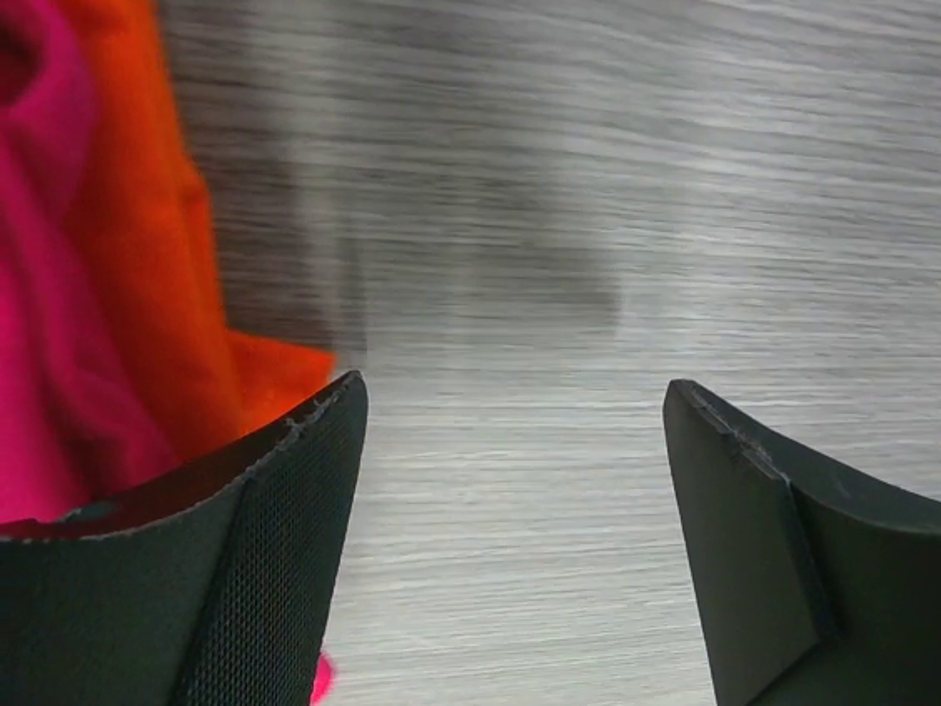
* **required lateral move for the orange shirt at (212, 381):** left
